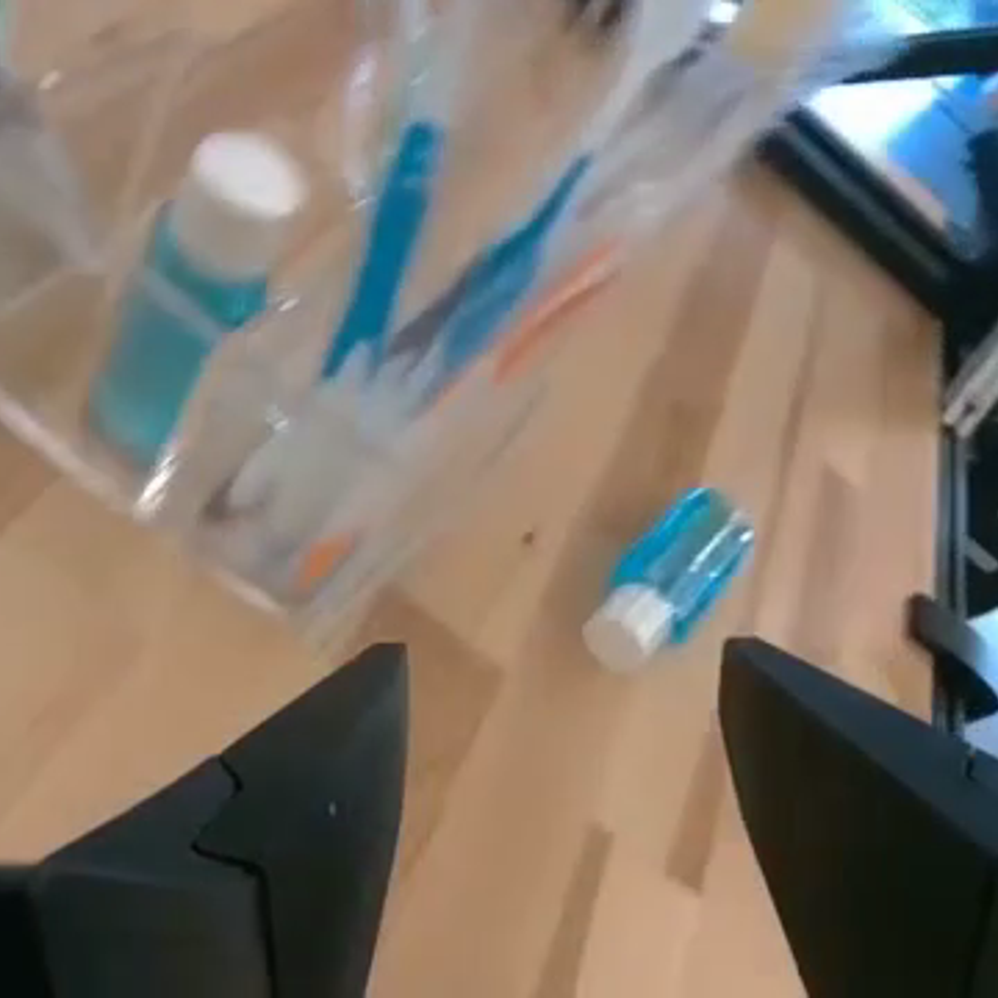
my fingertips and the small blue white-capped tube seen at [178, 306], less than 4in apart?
No.
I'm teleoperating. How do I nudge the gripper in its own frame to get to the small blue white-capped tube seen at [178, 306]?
3.2in left, 1.1in up, 4.4in forward.
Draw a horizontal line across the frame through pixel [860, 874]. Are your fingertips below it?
No.
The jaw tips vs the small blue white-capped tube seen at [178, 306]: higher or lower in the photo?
Lower.
